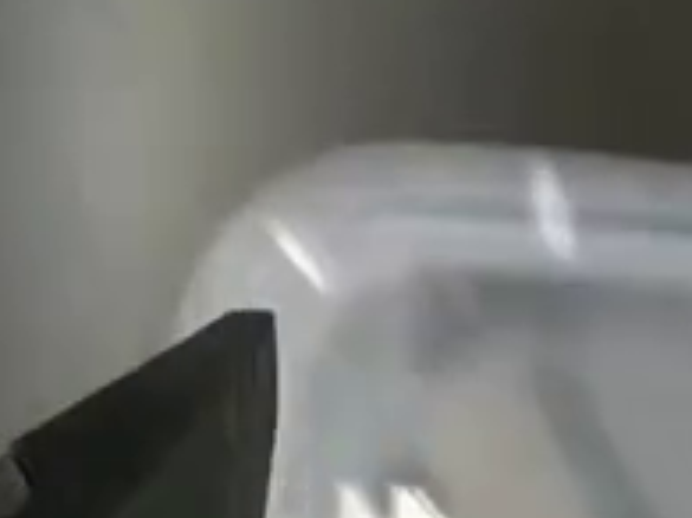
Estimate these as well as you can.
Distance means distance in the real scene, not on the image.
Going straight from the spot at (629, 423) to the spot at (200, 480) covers 264 mm.
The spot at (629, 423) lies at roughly 331 mm from the camera.
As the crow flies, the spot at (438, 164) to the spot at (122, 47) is 98 mm.
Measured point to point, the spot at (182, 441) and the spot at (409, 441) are 260 mm apart.
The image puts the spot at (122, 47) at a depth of 338 mm.
